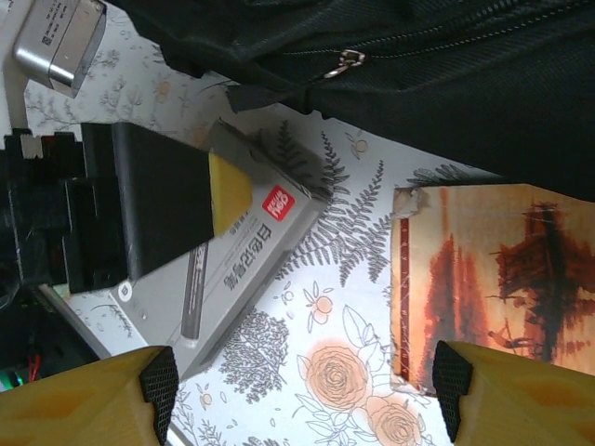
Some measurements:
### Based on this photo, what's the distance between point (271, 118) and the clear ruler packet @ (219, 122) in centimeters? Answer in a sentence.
I can't spot any clear ruler packet.

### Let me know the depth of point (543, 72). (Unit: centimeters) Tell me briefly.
Depth: 10.2 centimetres.

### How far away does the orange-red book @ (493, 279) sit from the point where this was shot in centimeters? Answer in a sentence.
The depth is 16.8 centimetres.

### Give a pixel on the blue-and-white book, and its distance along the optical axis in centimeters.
This image doesn't seem to have a blue-and-white book in it.

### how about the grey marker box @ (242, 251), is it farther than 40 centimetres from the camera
No.

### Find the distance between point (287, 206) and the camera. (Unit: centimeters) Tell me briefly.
About 20.0 centimetres from the camera.

